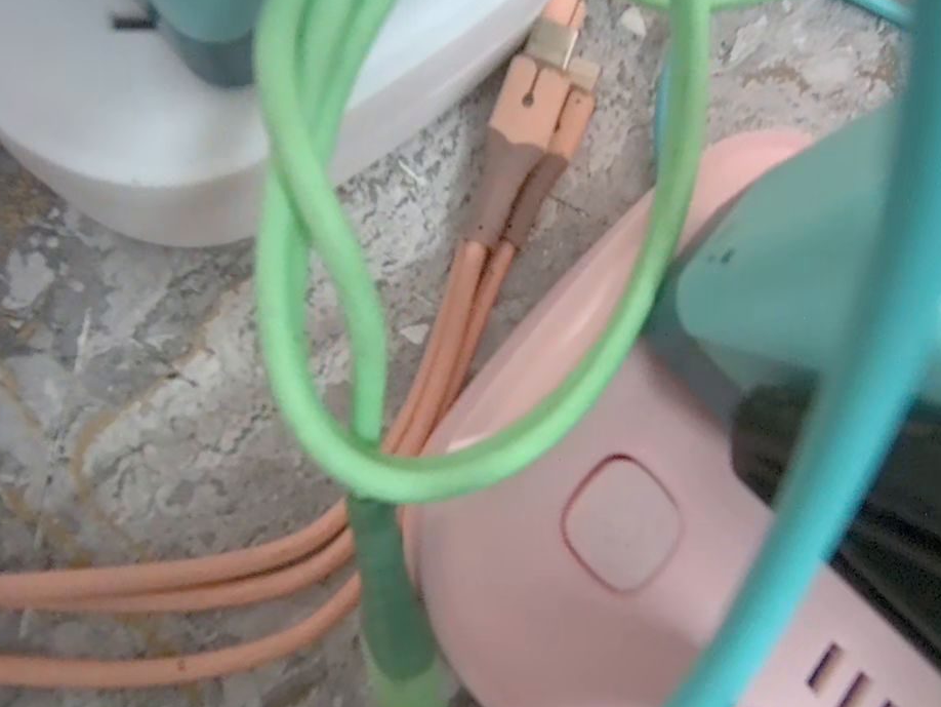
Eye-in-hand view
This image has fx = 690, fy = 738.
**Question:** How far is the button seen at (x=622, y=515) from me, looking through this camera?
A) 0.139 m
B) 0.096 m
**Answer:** B)

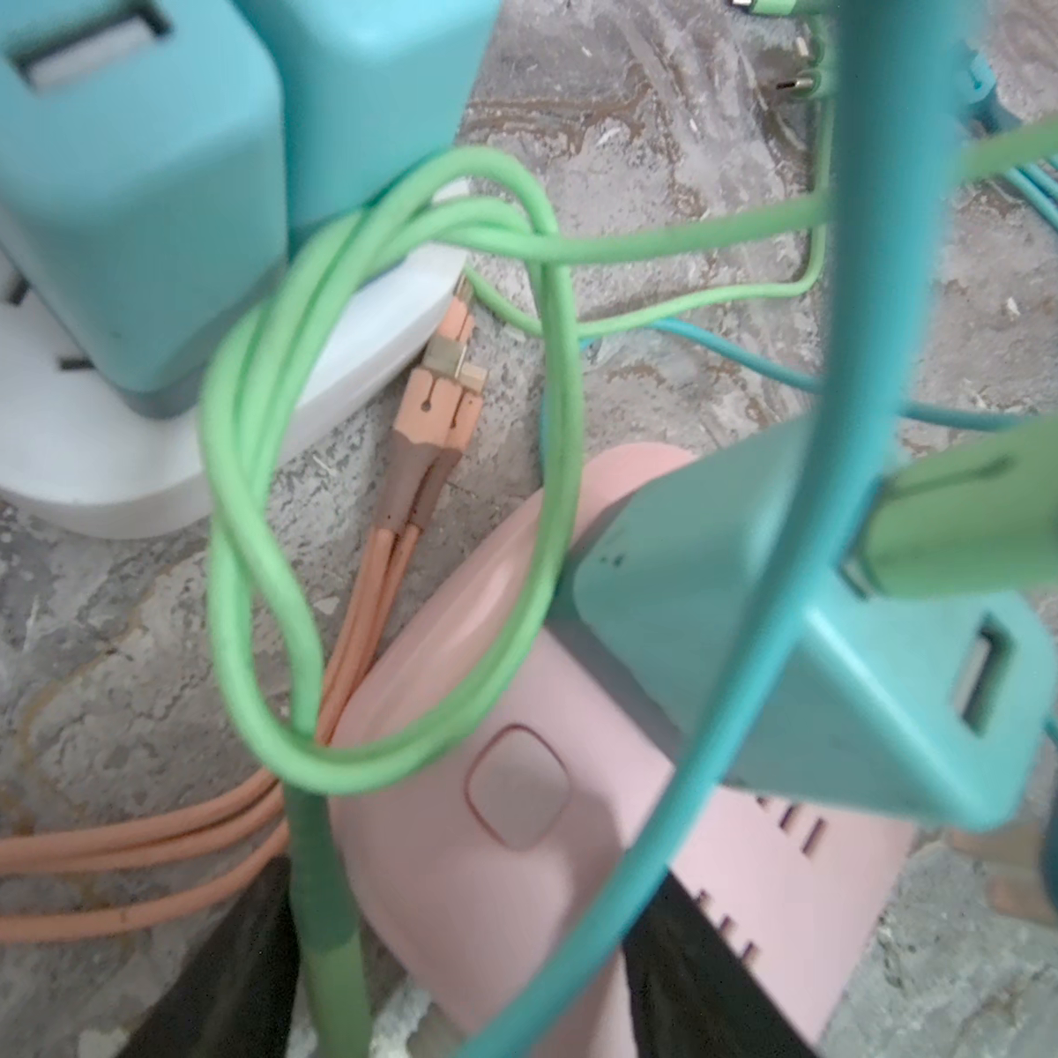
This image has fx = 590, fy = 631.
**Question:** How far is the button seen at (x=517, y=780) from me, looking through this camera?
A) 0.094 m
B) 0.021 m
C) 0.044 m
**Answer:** A)

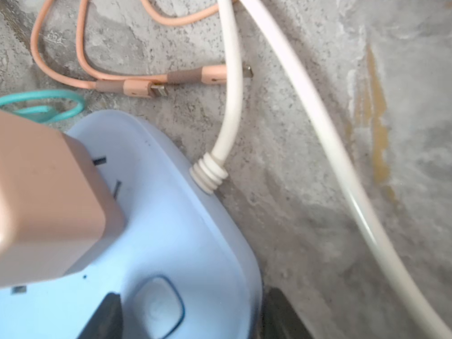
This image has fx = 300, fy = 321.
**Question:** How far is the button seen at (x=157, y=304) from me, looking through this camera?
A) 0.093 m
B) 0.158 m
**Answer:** A)

